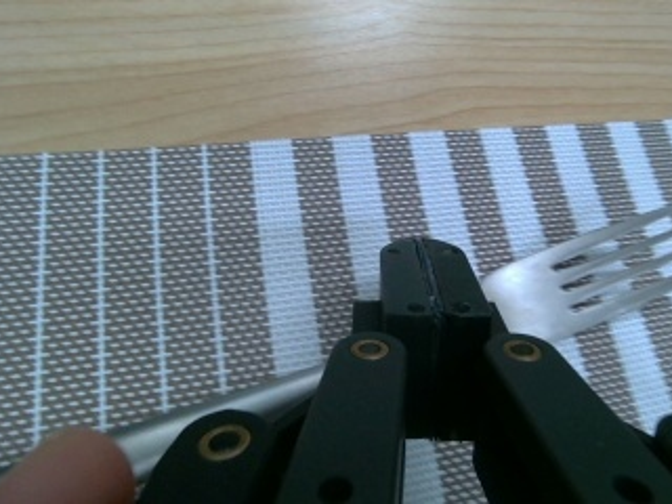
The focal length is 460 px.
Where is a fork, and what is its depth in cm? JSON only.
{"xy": [555, 290], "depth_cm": 12.7}
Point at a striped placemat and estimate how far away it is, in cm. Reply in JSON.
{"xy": [154, 271], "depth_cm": 11.0}
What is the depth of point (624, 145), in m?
0.148
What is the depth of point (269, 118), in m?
0.129
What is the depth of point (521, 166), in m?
0.139
